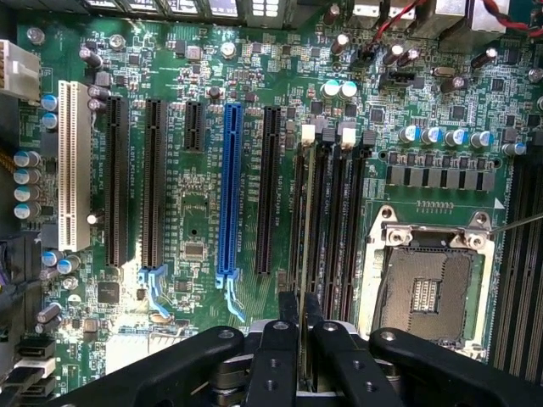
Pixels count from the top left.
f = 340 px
Prompt: what is distance of the motherboard seen at (192,213) to the camera
I need it in centimetres. Number only.
Response: 18.5

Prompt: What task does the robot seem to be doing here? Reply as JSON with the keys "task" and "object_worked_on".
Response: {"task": "putting a thin part into a slot or taking it out", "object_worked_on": "computer circuit board"}

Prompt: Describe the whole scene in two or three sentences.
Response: A black gripper reaches in from the bottom of the view over a large green circuit board covered in small components. The board has a row of long slots in black, white and blue, and a metal-framed square socket on the right. The gripper's jaws meet around a thin upright part near the middle.

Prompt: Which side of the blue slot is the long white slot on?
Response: The long white slot is to the left of the blue slot.

Prompt: From the camera, how far is the blue socket seen at (229,187)? I need it in centimetres. Number only.
Response: 17.5

Prompt: Which is nearer in depth, the white end latch seen at (310,132) or the cpu socket seen at (429,285)?
Response: white end latch

